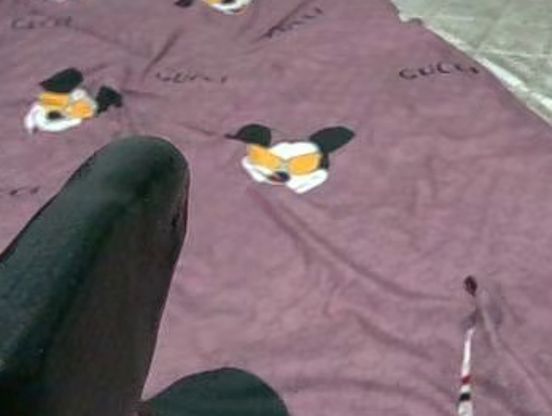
Compared to the point at x=66, y=200, how much farther from the lens is the point at x=295, y=380, in cm? Roughly is fine. Answer in a sentence. Answer: Depth-wise, the point at x=295, y=380 exceeds the point at x=66, y=200 by 40 cm.
For the log: distance between the point at x=295, y=380 and the point at x=66, y=200, in cm? Roughly is fine. Answer in a sentence. Answer: The point at x=66, y=200 lies at a distance from the point at x=295, y=380 of about 42 cm.
please estimate depth for the point at x=194, y=26
Answer in cm. Roughly is fine. Answer in a sentence. Answer: Measured from the camera, the point at x=194, y=26 is 96 cm away.
